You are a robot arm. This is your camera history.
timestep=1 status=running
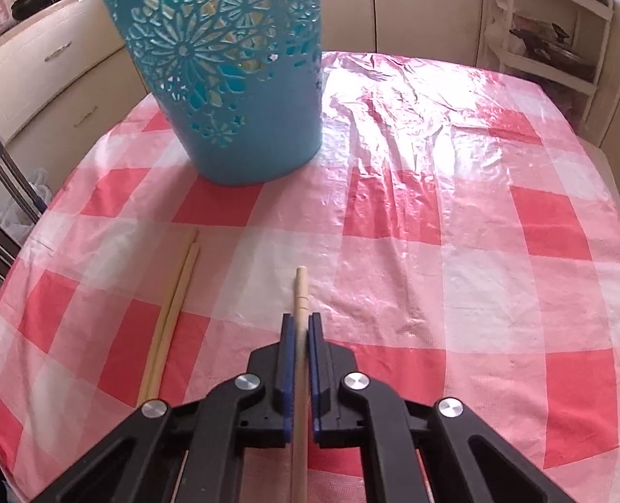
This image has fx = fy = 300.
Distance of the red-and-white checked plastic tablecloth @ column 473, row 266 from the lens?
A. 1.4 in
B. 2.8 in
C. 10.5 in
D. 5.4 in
D. 5.4 in
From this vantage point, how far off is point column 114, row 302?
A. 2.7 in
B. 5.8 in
B. 5.8 in
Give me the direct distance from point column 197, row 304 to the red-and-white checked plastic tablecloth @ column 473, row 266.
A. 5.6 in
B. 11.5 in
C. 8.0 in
A. 5.6 in
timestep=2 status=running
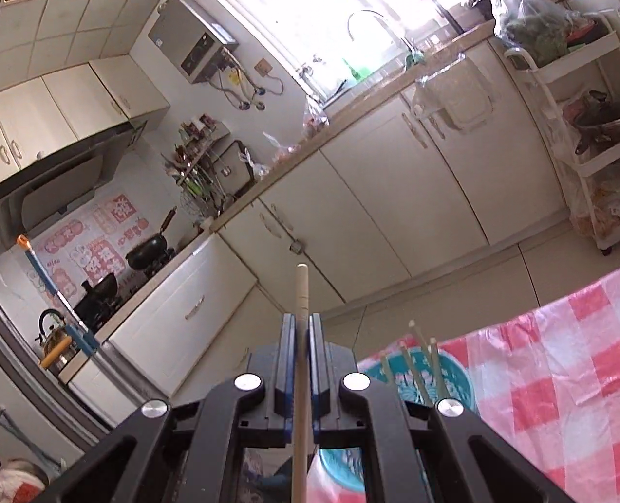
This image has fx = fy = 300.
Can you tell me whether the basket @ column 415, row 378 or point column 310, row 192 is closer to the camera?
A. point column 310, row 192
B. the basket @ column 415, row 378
B. the basket @ column 415, row 378
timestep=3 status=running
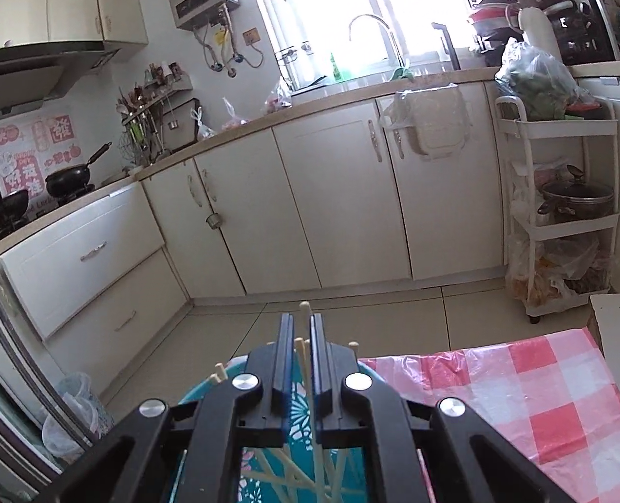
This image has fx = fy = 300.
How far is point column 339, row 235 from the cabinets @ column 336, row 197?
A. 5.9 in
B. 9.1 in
A. 5.9 in
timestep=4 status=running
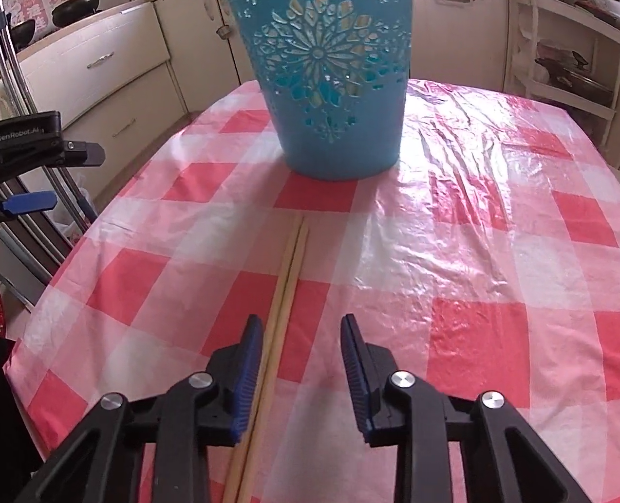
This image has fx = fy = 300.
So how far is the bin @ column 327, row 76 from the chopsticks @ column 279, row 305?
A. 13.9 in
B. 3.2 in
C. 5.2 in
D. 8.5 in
C. 5.2 in
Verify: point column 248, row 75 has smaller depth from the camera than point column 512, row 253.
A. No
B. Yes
A. No
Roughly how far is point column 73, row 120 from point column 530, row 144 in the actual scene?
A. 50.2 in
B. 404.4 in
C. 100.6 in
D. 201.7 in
A. 50.2 in
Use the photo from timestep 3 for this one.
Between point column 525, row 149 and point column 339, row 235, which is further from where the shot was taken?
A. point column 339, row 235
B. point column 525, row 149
A. point column 339, row 235
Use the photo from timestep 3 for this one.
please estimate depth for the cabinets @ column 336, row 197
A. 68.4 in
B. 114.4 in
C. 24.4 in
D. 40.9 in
D. 40.9 in
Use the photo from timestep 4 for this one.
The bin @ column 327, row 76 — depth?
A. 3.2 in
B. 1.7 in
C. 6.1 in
C. 6.1 in
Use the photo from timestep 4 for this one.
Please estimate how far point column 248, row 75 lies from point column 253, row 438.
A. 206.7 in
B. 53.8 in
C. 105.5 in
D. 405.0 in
B. 53.8 in
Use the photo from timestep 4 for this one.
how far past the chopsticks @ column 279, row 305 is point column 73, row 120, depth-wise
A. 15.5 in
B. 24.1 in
B. 24.1 in
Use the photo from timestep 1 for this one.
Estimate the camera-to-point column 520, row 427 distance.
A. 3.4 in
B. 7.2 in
A. 3.4 in
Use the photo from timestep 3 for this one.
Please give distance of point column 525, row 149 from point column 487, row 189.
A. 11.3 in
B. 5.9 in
A. 11.3 in
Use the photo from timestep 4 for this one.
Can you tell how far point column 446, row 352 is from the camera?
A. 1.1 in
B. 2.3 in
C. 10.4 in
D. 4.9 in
D. 4.9 in
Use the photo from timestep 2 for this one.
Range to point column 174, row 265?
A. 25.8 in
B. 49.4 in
B. 49.4 in
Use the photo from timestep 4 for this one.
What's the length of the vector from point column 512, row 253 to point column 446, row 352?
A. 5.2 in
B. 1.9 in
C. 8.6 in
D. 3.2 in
D. 3.2 in
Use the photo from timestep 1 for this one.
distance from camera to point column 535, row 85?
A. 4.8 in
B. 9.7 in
B. 9.7 in
